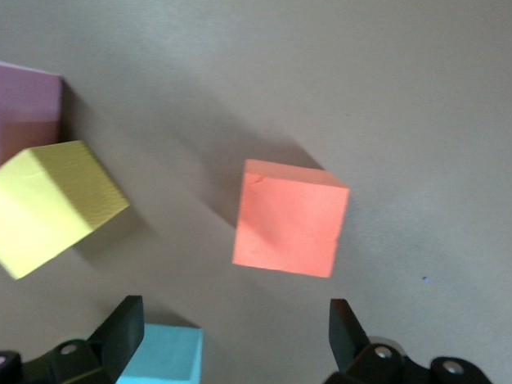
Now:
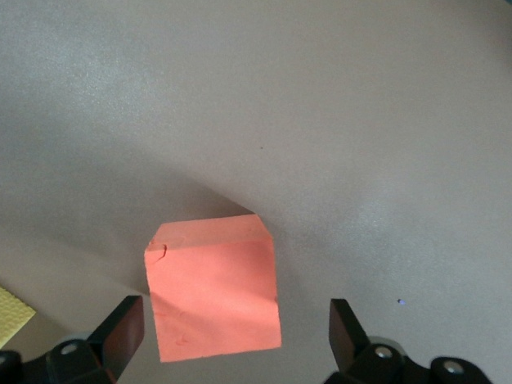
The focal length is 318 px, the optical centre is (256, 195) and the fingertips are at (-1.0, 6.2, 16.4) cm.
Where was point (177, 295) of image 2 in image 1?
[261, 214]
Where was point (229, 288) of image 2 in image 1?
[303, 220]
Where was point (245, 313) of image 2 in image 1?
[310, 242]
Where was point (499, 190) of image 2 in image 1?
out of view
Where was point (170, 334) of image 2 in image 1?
[246, 243]
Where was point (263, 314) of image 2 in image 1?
[323, 248]
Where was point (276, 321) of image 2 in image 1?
[331, 256]
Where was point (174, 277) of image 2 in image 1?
[263, 199]
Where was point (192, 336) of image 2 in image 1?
[263, 250]
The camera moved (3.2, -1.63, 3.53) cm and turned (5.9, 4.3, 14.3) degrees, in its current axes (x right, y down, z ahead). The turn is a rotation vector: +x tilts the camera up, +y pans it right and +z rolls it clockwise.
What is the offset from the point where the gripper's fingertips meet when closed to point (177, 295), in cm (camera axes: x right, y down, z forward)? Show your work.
In image 1: (261, 214)
Lens distortion: small
Without the rotation = (261, 214) rotated by (-5.9, -4.3, -14.3) degrees = (246, 248)
Shift in x = 246 - 177 = 69 px
Pixels from centre = 246 - 256 = -10 px
Depth = (focal length * move right - pixels from centre * move ahead) / shift = (318 * 3.2 - (-10) * 3.53) / 69 = (1017.6 - (-35.3)) / 69 = 1052.9 / 69 = 15.3 cm
Right of the camera = (x - centre x) * depth / focal length = (177 - 256) * 15.3 / 318 = -3.8 cm
Down from the camera = (y - centre y) * depth / focal length = (295 - 195) * 15.3 / 318 = 4.8 cm
From the fingertips = (right, down, depth) - fingertips = (-3.8, 4.8, 15.3) - (-1.0, 6.2, 16.4) = (-2.8, -1.4, -1.1) cm
Is that point where the fingertips would close? maybe
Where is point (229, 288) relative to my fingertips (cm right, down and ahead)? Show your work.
In image 1: (303, 220)
Lens distortion: small
Without the rotation = (303, 220) rotated by (-5.9, -4.3, -14.3) degrees = (288, 243)
Shift in x = 288 - 229 = 59 px
Pixels from centre = 288 - 256 = 32 px
Depth = (focal length * move right - pixels from centre * move ahead) / shift = (318 * 3.2 - 32 * 3.53) / 59 = (1017.6 - 112.96) / 59 = 904.64 / 59 = 15.3 cm
Right of the camera = (x - centre x) * depth / focal length = (229 - 256) * 15.3 / 318 = -1.3 cm
Down from the camera = (y - centre y) * depth / focal length = (288 - 195) * 15.3 / 318 = 4.5 cm
From the fingertips = (right, down, depth) - fingertips = (-1.3, 4.5, 15.3) - (-1.0, 6.2, 16.4) = (-0.3, -1.7, -1.1) cm
Is that point where the fingertips would close? maybe
